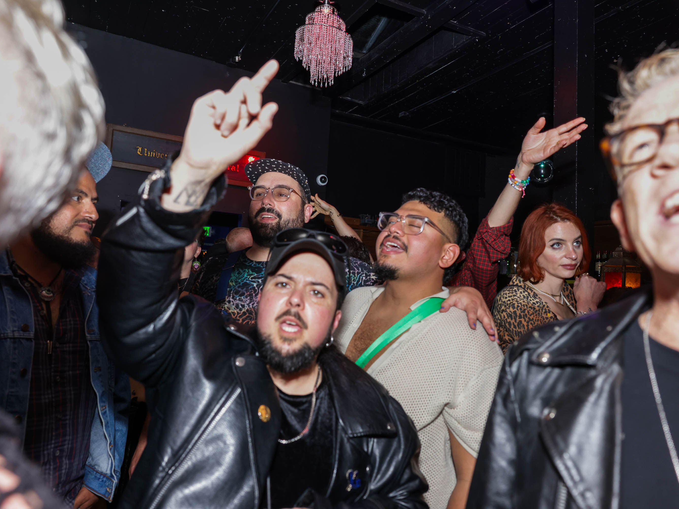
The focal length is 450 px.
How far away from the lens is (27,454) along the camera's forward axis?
5.82ft

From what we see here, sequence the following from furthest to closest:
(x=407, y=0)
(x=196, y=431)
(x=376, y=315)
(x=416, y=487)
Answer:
(x=407, y=0) → (x=376, y=315) → (x=416, y=487) → (x=196, y=431)

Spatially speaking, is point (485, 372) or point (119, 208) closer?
point (485, 372)

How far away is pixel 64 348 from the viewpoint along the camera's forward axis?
2041 millimetres

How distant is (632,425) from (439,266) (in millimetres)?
1696

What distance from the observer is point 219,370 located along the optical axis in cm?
150

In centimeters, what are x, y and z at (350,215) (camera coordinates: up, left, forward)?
(69, -20, 811)

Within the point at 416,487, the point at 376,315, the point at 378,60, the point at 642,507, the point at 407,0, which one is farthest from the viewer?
the point at 378,60

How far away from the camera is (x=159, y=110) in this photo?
18.7ft

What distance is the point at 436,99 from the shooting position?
702 cm

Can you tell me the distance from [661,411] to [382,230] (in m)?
2.04

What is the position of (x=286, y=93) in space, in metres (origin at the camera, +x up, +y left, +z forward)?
(2.31, 0.77, 6.52)

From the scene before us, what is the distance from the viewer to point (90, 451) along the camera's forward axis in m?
2.09

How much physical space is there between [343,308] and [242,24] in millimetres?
3966

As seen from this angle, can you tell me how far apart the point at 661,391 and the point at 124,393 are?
2.32 m

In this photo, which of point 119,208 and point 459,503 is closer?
point 459,503

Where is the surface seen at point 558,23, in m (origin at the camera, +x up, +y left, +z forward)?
(1.73, -1.63, 3.42)

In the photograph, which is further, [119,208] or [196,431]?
[119,208]

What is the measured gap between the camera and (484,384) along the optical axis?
202cm

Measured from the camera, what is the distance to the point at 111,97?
541 cm

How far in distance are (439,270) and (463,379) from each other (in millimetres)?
821

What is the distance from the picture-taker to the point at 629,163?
1.04 m

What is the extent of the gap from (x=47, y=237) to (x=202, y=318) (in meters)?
0.98
